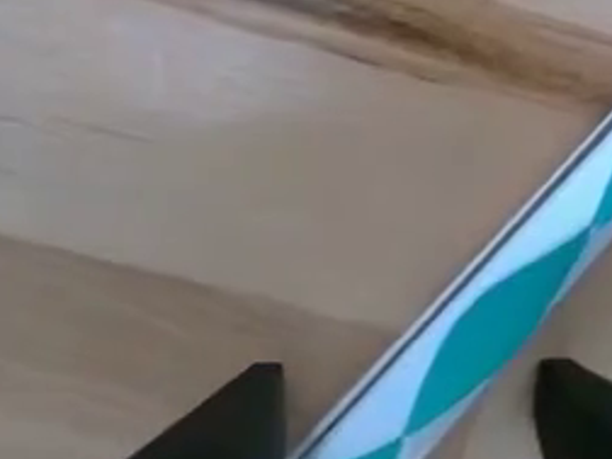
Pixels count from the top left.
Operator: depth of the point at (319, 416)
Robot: around 10.2 centimeters
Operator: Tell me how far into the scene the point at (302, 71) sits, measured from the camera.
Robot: around 9.0 centimeters
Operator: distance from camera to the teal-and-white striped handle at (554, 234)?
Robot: around 9.0 centimeters
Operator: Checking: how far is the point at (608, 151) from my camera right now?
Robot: around 8.7 centimeters
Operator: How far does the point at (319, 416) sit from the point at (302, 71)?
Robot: around 4.4 centimeters
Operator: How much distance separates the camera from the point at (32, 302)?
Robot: around 10.1 centimeters
